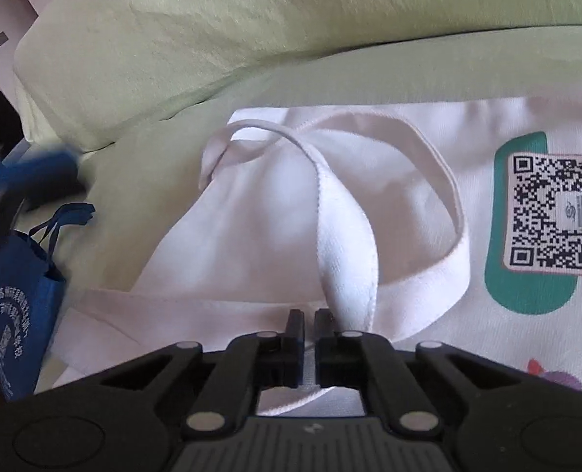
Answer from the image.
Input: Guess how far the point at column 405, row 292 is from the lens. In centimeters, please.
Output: 14.7 cm.
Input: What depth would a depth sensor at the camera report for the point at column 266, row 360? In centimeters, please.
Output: 9.3 cm.
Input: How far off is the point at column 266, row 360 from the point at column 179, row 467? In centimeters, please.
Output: 5.0 cm.
